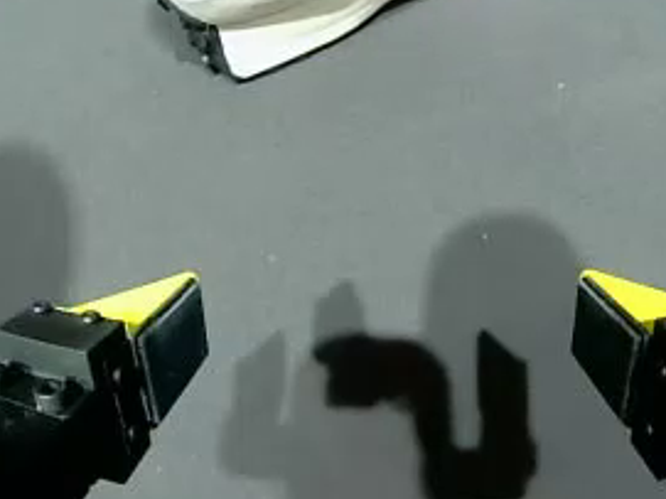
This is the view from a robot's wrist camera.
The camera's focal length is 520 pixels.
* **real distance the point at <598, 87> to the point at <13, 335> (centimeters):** 26.4
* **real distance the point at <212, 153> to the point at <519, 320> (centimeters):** 17.0
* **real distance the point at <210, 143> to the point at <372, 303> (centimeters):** 11.6
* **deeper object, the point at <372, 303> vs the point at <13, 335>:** point at <372, 303>
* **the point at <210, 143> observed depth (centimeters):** 26.3
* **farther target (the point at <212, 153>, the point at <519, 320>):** point at <212, 153>
